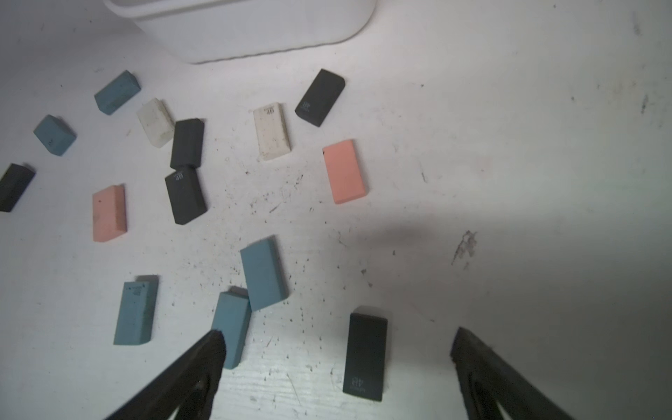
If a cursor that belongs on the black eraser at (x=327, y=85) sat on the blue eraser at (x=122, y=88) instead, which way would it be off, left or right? Left.
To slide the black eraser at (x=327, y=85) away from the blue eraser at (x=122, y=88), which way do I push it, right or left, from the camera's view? Right.
